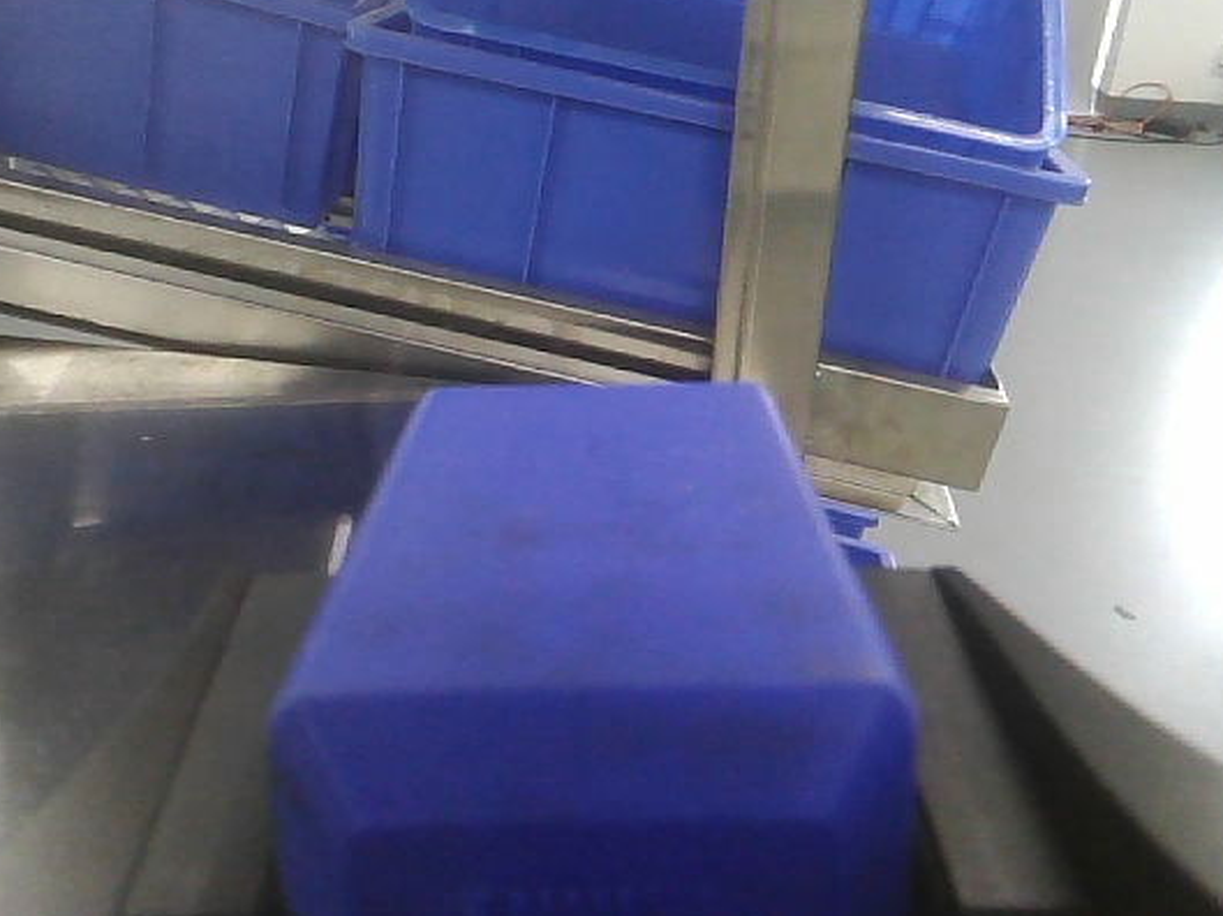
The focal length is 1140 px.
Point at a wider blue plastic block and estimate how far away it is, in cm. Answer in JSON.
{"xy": [595, 692], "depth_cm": 7.2}
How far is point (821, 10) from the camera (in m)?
0.614
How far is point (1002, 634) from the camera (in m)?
0.095
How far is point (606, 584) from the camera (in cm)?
8.4
